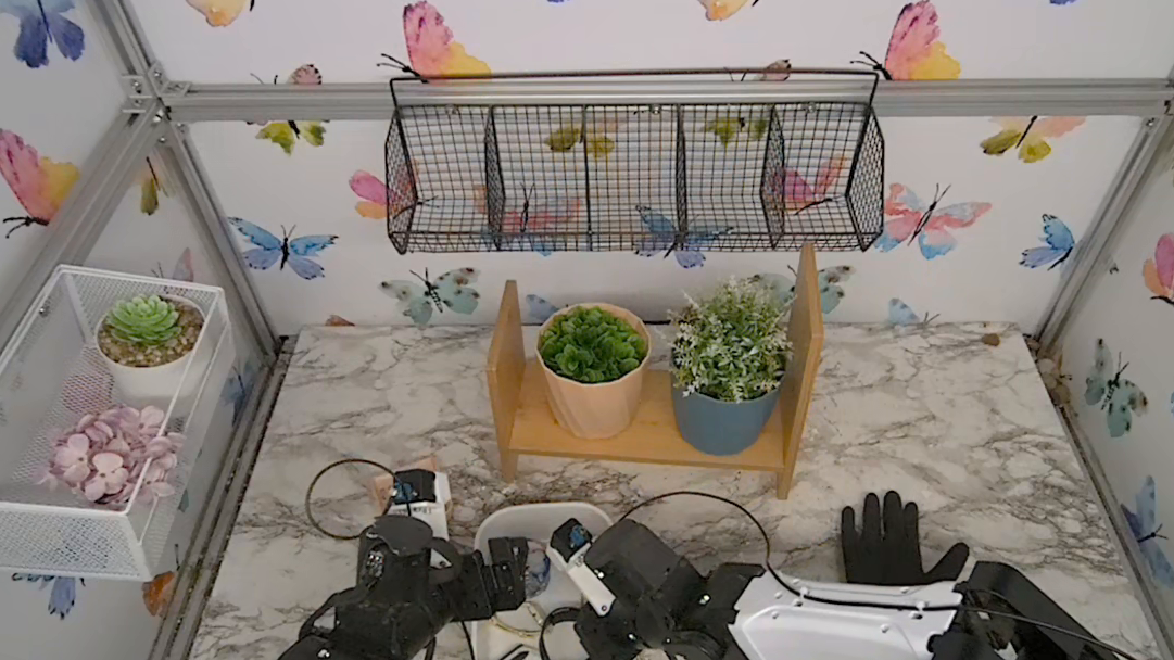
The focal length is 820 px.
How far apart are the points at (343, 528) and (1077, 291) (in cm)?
105.7
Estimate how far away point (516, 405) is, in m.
1.043
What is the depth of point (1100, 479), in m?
1.136
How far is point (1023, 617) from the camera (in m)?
0.506
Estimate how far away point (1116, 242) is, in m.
1.089
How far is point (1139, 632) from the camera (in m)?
0.940
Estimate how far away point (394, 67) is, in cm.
94.8
